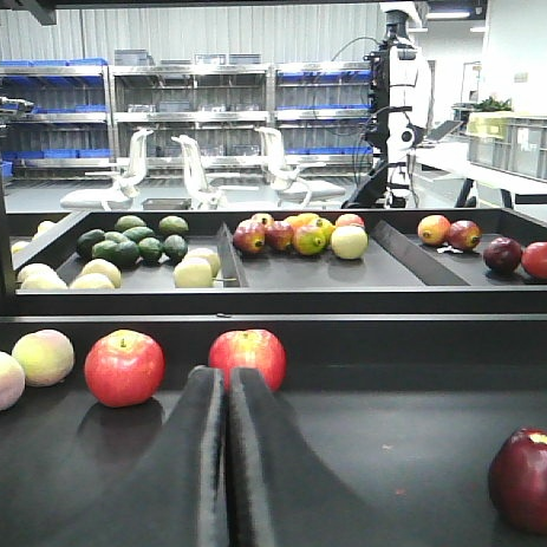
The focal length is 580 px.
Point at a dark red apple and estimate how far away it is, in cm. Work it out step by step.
Pixel: (536, 479)
Edges: (536, 429), (536, 533)
Apparent span = 533 - 429 = 104 px
Actual span ≈ 8.6 cm
Depth = focal length × actual span / apparent span = 580 × 8.6 / 104 = 48.0 cm
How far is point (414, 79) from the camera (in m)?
2.26
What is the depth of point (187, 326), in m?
0.84
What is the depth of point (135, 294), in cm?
94.7
